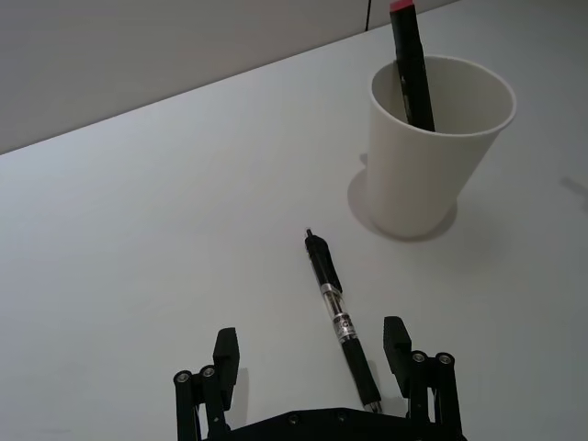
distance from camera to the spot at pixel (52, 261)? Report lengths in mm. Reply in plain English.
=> Judging by eye, the spot at pixel (52, 261) is 284 millimeters from the camera.
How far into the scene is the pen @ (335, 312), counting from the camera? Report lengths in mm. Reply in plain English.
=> The pen @ (335, 312) sits 251 millimeters from the camera.
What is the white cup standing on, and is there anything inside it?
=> The white cup stands on a white surface and has a dark stick-like item with a reddish end inside it.
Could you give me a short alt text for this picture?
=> A black gripper reaches toward a black and clear pen lying on a white surface near a white cup.
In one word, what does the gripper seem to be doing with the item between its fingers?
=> Grasping
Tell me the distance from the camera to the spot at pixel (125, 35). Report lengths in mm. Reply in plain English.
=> In this image, the depth of the spot at pixel (125, 35) is roughly 356 millimeters.
